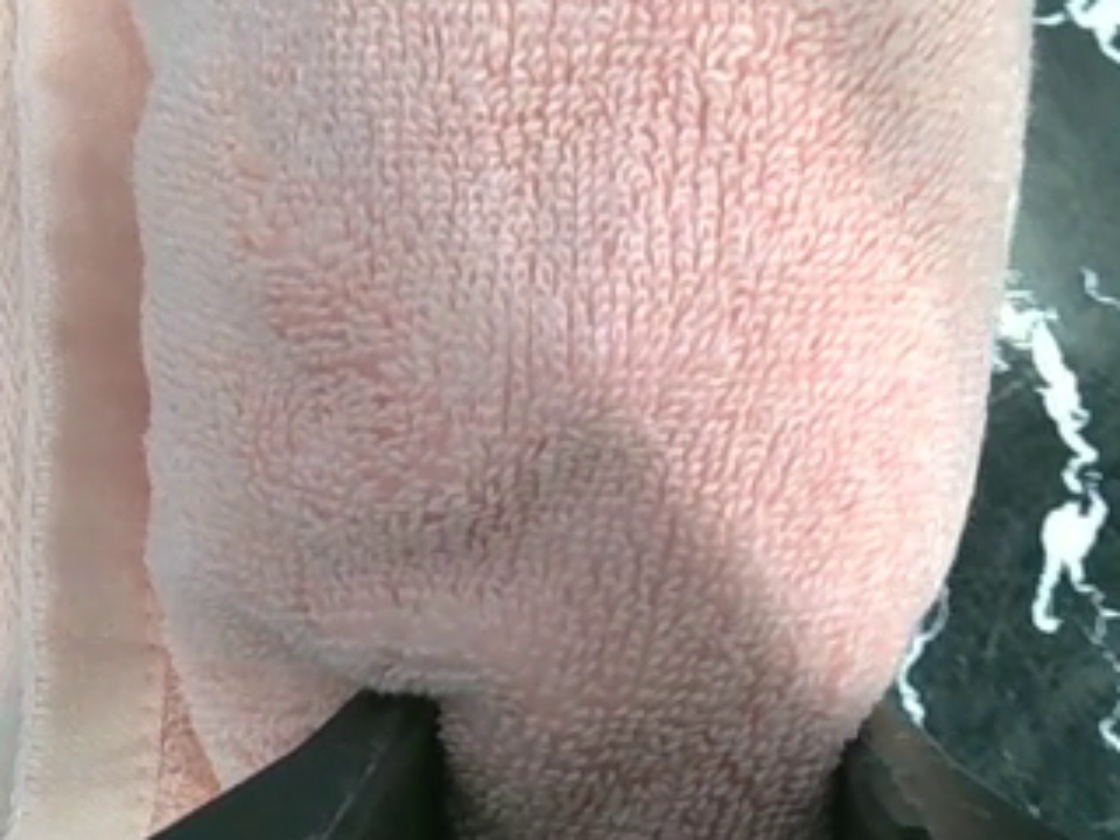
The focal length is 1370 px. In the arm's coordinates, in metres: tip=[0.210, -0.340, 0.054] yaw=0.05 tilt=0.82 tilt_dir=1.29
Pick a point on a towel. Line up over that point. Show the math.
Towel: at (456, 92)
Spot straight below the gripper: (642, 693)
Error right in the picture ≈ -0.027 m
Error up in the picture ≈ 0.055 m
Picture right, in the arm's axes = (cos(yaw), sin(yaw)) = (cos(0.05), sin(0.05)) = (0.999, 0.050)
Picture up, in the arm's axes = (-sin(yaw), cos(yaw)) = (-0.050, 0.999)
Move = error right × picture right + error up × picture up = -0.027 × (0.999, 0.050) + 0.055 × (-0.050, 0.999) = (-0.030, 0.054) m
Goal = tip + move = (0.210, -0.340) + (-0.030, 0.054) = (0.180, -0.286) m
Length of the move = √((-0.030)² + 0.054²) = 0.062 m
Lined up to begin with (within 0.02 m)? 0.062 ≥ 0.02, so no
